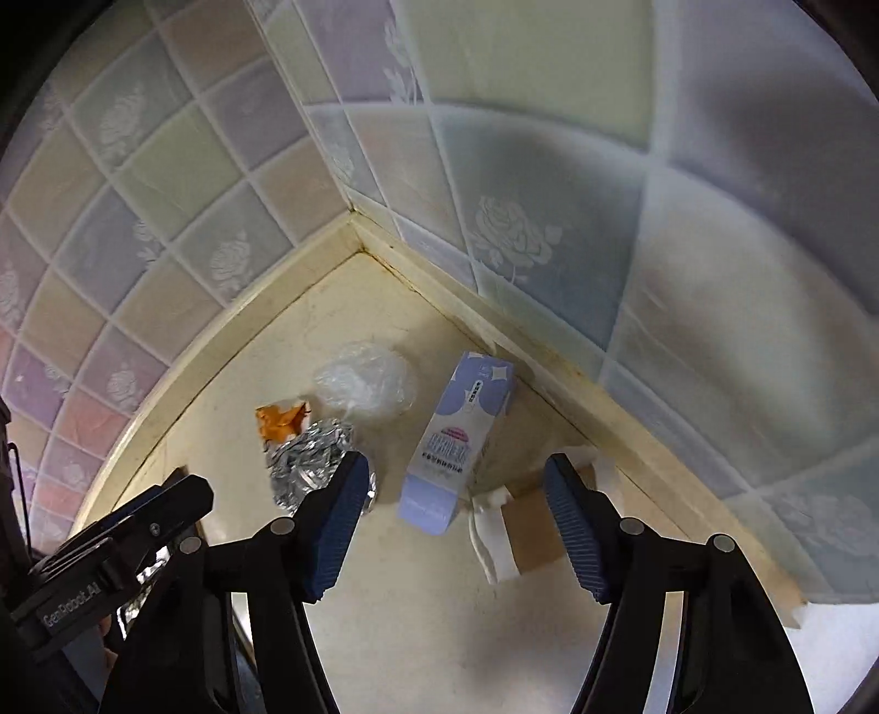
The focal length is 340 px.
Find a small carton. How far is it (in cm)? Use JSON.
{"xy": [462, 440], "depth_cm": 18.6}
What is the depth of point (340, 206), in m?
0.315
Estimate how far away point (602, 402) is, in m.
0.179
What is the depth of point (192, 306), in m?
0.273
